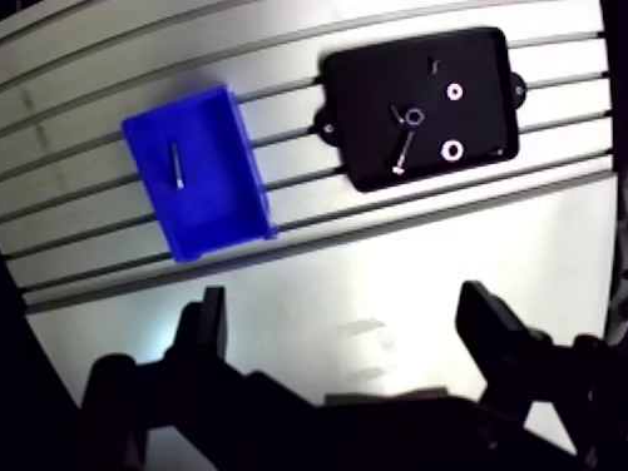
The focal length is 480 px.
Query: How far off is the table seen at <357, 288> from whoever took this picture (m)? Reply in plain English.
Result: Looking through the camera, the table seen at <357, 288> is about 0.565 m away.
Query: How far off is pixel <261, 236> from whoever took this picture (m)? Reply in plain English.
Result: Looking through the camera, pixel <261, 236> is about 0.489 m away.
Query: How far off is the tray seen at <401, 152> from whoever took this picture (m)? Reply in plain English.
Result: Looking through the camera, the tray seen at <401, 152> is about 0.501 m away.
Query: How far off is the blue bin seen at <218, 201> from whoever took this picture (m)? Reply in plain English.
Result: Looking through the camera, the blue bin seen at <218, 201> is about 0.516 m away.
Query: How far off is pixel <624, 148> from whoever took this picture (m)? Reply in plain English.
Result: Looking through the camera, pixel <624, 148> is about 1.419 m away.
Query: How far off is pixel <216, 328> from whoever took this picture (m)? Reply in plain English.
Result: Looking through the camera, pixel <216, 328> is about 0.137 m away.
